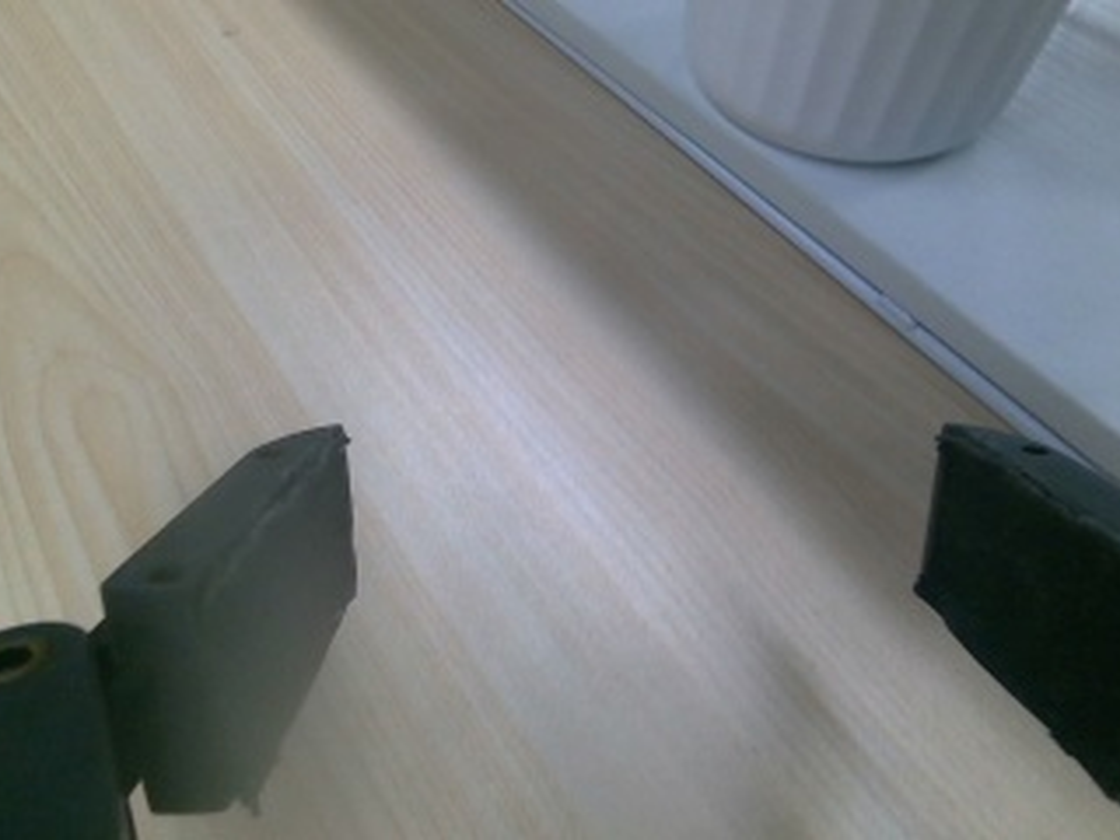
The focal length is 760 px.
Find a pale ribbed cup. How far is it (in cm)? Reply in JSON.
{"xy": [862, 57], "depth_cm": 15.1}
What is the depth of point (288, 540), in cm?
7.9
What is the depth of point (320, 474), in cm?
8.7
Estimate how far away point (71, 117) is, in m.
0.207
